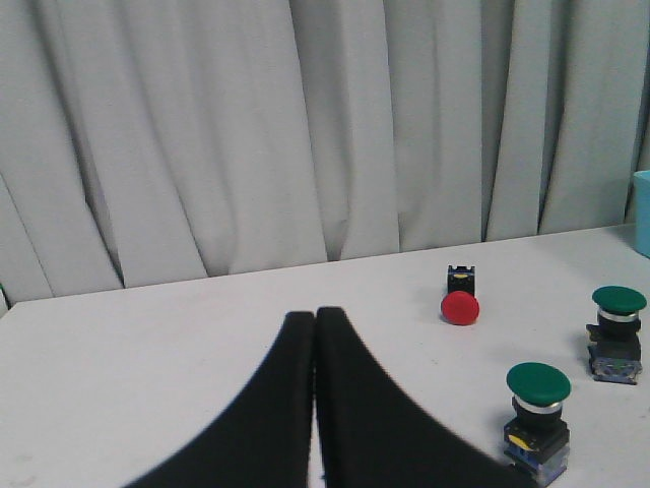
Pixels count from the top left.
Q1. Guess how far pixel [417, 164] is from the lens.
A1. 65.5 centimetres

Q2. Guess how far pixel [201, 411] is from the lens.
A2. 42.5 centimetres

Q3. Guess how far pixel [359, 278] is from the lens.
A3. 63.8 centimetres

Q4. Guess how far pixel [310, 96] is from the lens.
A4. 60.9 centimetres

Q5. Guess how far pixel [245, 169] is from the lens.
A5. 62.1 centimetres

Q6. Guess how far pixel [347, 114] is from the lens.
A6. 60.4 centimetres

